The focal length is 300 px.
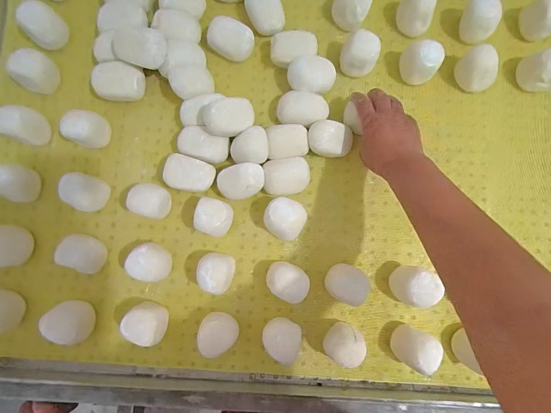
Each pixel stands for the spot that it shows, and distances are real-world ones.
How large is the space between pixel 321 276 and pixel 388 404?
0.191 m

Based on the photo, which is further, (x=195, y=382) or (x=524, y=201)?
(x=524, y=201)

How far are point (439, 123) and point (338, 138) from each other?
0.189 meters

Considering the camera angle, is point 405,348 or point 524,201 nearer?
point 405,348

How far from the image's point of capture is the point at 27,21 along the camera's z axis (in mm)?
451

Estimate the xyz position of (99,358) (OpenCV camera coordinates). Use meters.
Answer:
(-0.265, 0.229, 0.457)

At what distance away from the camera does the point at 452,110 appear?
0.504 meters

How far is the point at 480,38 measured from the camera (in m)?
0.493

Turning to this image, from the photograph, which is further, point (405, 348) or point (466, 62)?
point (466, 62)

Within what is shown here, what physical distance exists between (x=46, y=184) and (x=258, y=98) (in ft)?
1.212

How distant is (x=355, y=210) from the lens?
19.11 inches

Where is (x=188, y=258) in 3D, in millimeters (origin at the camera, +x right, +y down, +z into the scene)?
(-137, 82, 476)

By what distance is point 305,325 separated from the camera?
47.2 centimetres

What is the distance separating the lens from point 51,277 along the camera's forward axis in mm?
464

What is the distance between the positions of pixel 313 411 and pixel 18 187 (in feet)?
1.703

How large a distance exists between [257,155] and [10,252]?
0.397 m

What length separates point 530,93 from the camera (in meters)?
0.502

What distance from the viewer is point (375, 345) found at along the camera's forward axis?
470 millimetres

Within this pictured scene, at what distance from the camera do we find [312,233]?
1.572 feet

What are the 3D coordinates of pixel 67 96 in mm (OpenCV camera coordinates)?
(-342, -181, 500)

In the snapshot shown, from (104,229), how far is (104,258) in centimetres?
4.6
